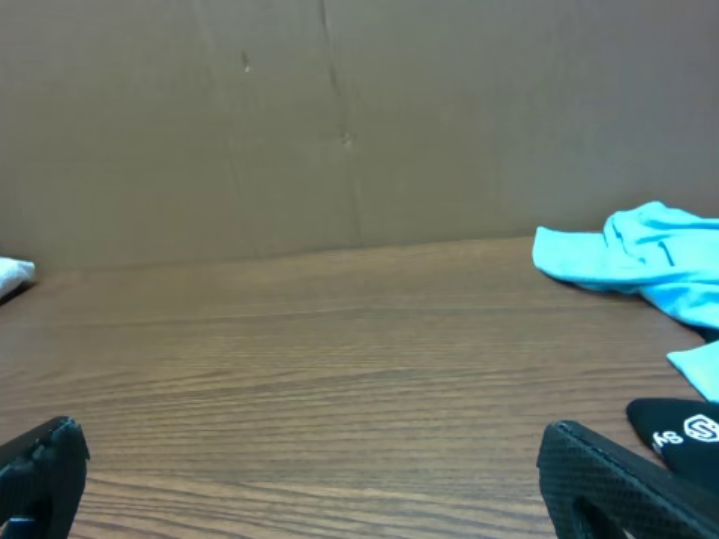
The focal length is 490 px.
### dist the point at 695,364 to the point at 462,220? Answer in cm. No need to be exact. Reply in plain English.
Roughly 31 centimeters.

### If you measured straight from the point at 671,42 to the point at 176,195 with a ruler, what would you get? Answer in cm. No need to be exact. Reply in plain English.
About 59 centimeters.

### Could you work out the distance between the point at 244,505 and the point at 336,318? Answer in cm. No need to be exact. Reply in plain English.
My estimate is 22 centimeters.

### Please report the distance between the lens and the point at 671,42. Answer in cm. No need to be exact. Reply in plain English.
Estimated at 52 centimeters.

